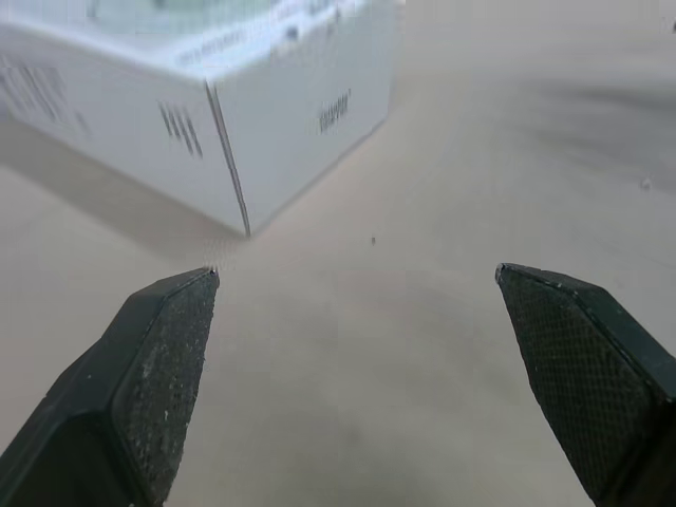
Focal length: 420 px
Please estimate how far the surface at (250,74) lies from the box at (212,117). 25 millimeters
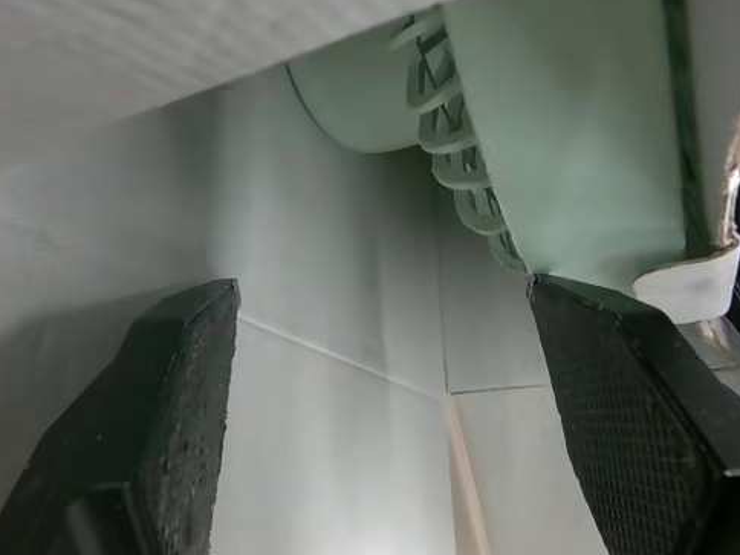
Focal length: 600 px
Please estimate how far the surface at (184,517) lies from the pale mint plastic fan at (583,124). 66 millimeters
